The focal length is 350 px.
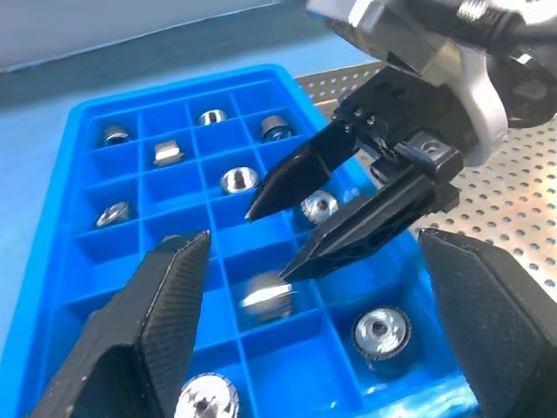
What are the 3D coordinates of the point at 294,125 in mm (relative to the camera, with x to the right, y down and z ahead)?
(17, -86, 348)

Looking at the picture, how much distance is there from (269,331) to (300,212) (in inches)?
4.03

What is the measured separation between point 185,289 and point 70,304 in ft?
0.538

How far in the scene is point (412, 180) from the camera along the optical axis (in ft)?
0.474

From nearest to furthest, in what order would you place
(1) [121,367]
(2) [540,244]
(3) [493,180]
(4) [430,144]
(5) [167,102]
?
(1) [121,367], (4) [430,144], (2) [540,244], (3) [493,180], (5) [167,102]

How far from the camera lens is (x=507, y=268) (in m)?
0.071

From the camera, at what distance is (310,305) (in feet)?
0.719

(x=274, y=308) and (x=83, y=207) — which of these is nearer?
(x=274, y=308)

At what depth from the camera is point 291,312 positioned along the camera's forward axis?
0.737ft

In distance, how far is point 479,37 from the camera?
10.2 cm

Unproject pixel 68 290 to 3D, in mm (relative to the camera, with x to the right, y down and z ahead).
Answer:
(-136, 52, 219)

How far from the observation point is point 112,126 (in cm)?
36.3

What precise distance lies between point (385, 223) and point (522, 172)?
0.258 m

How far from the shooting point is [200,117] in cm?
37.9

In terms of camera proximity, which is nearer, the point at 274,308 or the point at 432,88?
the point at 432,88

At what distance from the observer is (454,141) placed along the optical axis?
0.147 metres

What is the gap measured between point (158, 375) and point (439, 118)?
143mm

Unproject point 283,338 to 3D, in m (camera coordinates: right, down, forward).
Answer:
(0.003, 0.078, 0.206)

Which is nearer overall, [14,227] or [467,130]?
[467,130]

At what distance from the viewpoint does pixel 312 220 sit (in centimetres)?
26.4

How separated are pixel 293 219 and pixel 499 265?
0.208 m

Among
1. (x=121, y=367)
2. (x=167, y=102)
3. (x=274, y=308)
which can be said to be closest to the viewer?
(x=121, y=367)

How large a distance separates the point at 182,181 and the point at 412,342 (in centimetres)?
22.7
